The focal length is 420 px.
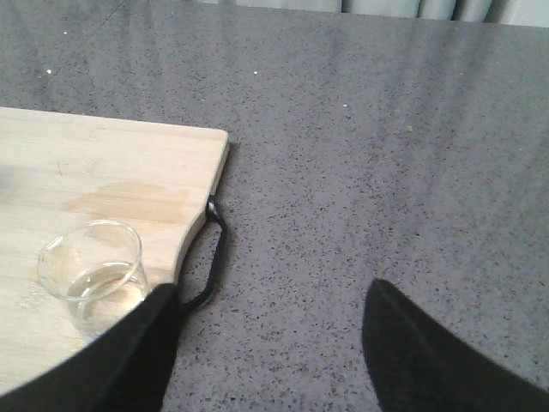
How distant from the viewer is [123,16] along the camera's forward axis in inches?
23.31

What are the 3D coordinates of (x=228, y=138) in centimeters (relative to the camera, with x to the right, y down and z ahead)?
(-4.5, -5.3, 38.1)

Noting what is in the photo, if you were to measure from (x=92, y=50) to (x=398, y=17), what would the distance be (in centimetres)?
42.4

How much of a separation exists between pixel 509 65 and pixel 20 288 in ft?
1.848

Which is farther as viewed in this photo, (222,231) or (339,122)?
(339,122)

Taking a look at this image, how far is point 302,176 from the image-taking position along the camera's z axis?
1.223 feet

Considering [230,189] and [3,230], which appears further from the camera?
[230,189]

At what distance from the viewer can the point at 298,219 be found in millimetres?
336

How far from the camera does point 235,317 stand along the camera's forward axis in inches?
10.82

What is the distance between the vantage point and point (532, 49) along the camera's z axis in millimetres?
558

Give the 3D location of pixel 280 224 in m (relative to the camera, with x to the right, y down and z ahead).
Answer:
(0.003, 0.022, 0.332)

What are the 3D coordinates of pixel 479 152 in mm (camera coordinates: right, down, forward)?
(192, -42, 403)

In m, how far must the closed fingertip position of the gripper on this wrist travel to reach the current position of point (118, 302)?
0.155

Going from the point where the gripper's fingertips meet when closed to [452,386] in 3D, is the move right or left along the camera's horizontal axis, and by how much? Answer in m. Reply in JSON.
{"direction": "right", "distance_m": 0.027}

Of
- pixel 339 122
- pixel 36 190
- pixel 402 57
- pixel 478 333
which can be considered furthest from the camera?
pixel 402 57

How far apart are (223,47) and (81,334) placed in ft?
1.333

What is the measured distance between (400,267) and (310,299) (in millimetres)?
73

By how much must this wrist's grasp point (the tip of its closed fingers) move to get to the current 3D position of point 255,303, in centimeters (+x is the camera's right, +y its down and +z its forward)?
(-1.6, 4.0, 16.5)

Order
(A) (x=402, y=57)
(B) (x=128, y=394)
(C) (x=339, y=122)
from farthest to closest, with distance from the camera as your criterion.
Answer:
1. (A) (x=402, y=57)
2. (C) (x=339, y=122)
3. (B) (x=128, y=394)

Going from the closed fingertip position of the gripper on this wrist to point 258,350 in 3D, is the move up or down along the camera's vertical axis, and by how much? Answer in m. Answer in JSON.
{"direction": "down", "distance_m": 0.063}

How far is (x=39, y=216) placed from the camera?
308 mm

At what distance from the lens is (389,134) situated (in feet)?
1.378

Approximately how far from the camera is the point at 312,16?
61.4 cm

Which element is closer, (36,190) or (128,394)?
(128,394)

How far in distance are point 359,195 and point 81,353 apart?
0.984ft

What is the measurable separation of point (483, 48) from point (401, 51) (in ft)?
0.364

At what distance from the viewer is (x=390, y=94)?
472mm
